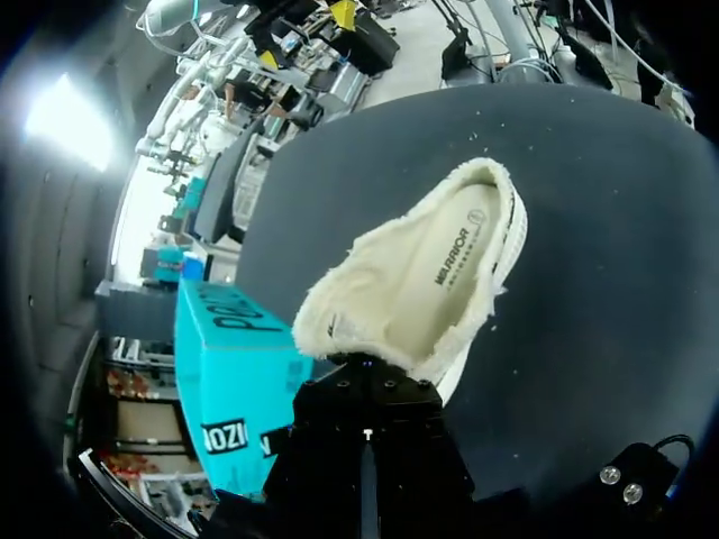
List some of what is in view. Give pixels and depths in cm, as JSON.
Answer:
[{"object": "insole", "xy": [454, 253], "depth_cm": 16.9}]

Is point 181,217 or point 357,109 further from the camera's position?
point 181,217

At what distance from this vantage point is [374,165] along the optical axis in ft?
0.990

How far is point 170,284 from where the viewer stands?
4.256ft

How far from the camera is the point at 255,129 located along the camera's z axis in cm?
98.0

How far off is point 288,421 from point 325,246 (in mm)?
263

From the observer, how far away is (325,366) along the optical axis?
0.969 feet

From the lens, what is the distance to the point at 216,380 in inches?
8.04

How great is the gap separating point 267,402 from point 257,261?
324 mm

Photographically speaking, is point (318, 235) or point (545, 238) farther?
point (318, 235)

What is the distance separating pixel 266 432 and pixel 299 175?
0.459 meters

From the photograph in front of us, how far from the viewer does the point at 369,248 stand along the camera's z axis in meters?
0.145

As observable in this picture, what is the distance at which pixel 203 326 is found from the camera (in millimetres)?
238

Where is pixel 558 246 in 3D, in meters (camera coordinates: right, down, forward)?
(0.159, -0.025, 0.148)

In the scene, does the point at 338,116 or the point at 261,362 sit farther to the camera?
the point at 338,116

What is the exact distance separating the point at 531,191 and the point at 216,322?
1.265 feet

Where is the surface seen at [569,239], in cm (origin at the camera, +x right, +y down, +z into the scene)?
(16.7, -3.0, 14.2)

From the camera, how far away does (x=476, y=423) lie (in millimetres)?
165
